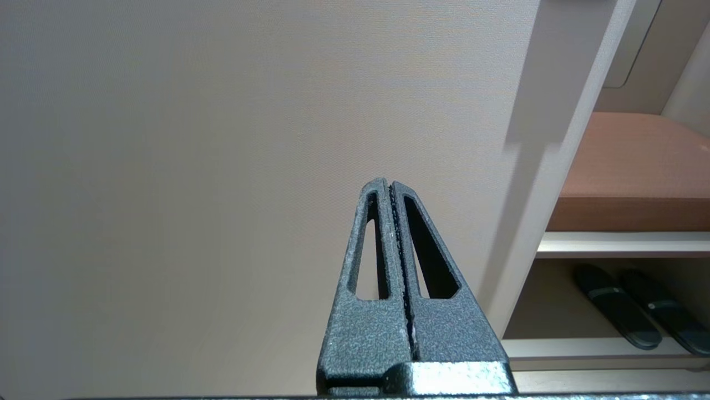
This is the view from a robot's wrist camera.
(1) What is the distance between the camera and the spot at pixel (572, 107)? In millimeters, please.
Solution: 426 millimeters
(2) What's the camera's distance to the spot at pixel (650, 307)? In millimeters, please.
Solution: 995 millimeters
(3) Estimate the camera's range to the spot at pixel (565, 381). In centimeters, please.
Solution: 91.2 centimeters
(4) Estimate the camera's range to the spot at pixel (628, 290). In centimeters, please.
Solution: 105.6 centimeters
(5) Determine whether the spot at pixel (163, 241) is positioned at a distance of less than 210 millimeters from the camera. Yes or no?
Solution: No
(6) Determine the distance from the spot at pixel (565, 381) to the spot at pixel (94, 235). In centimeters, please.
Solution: 107.4 centimeters
